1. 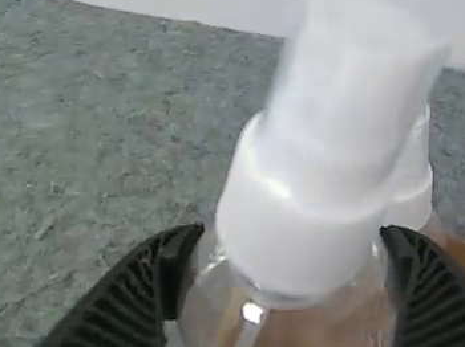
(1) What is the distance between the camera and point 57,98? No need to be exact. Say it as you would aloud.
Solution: three hundred ninety millimetres
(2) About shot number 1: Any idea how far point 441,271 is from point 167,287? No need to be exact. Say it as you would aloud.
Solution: forty-nine millimetres
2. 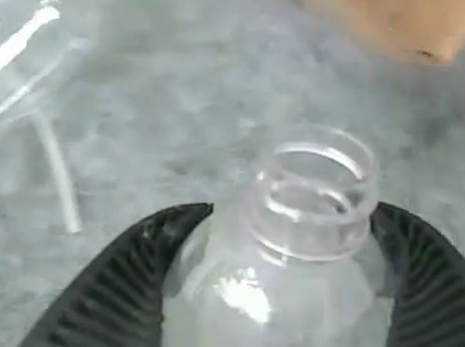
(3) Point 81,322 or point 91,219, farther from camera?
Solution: point 91,219
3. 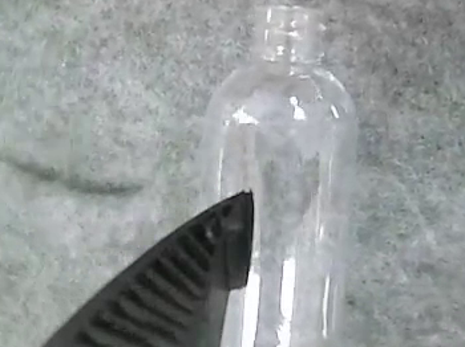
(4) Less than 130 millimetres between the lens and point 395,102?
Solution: no
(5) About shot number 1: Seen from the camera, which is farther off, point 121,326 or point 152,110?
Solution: point 152,110
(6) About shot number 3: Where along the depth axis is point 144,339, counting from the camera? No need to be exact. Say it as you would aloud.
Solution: ninety-six millimetres
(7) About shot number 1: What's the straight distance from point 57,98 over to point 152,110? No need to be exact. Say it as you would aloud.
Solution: sixty-one millimetres
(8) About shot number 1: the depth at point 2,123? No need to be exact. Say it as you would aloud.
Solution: three hundred seventy-eight millimetres
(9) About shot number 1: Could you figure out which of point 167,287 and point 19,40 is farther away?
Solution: point 19,40
